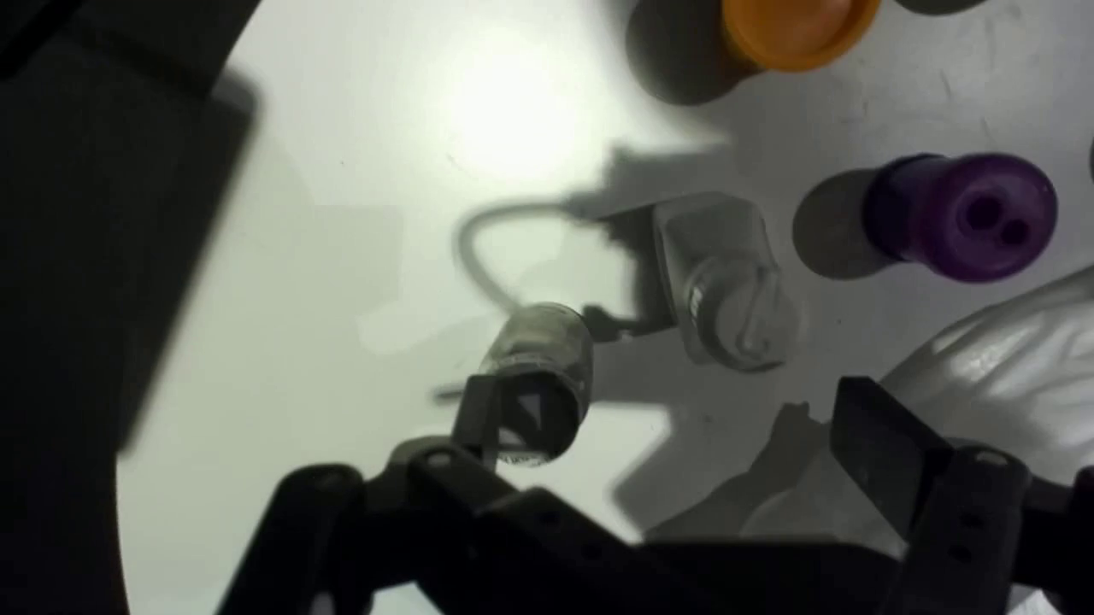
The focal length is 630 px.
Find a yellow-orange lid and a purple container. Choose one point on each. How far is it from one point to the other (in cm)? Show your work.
Yellow-orange lid: pixel (791, 35), depth ≈ 21.5 cm
Purple container: pixel (959, 212), depth ≈ 21.9 cm
Difference in the image plane ≈ 8.5 cm
Depth difference = 21.9 - 21.5 = 0.4 cm
Straight-line distance = √(difference in the image plane² + depth difference²) = √(8.5² + 0.4²) = 8.5 cm
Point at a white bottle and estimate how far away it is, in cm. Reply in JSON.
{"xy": [738, 319], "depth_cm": 17.4}
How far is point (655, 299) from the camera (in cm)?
29.5
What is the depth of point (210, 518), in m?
0.353
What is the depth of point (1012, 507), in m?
0.096
